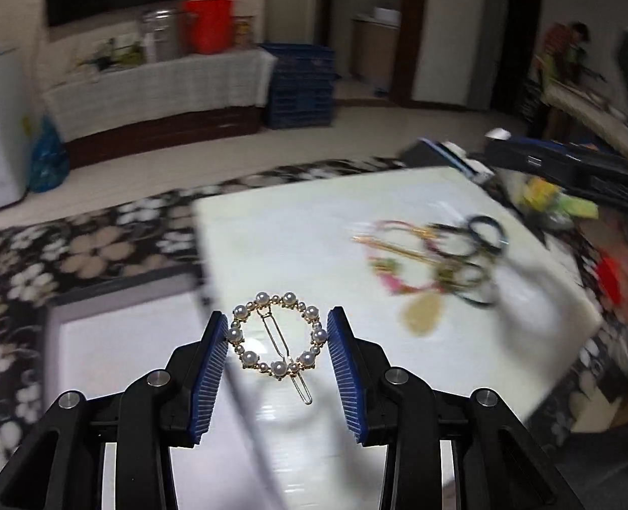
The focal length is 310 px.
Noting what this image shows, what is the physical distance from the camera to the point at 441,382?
0.17 metres

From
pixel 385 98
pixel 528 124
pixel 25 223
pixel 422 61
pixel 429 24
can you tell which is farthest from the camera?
pixel 528 124

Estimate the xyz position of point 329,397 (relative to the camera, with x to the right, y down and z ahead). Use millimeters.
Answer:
(10, 80, 162)

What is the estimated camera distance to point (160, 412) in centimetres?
6.4

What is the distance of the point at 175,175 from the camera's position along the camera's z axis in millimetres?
1294

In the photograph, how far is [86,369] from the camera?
0.23 metres

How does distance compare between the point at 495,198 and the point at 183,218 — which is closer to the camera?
the point at 183,218

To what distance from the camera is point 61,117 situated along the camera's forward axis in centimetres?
106.1

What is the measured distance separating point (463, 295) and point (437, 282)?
0.02 m

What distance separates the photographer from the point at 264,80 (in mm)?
1439

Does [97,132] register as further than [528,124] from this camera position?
No

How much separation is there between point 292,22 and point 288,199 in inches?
76.42

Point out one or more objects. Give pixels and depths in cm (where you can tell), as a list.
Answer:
- white tray (119,348): 25.1 cm
- round pearl hair clip (278,336)
- white board (305,223): 26.9 cm
- flowered black cloth (27,273): 28.9 cm

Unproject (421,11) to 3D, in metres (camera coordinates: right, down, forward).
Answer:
(0.964, -1.978, 1.865)

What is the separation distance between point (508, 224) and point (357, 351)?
31.4cm

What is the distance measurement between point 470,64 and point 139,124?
118.26 inches

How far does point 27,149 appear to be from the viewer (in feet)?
3.57

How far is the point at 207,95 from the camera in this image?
1.39 metres
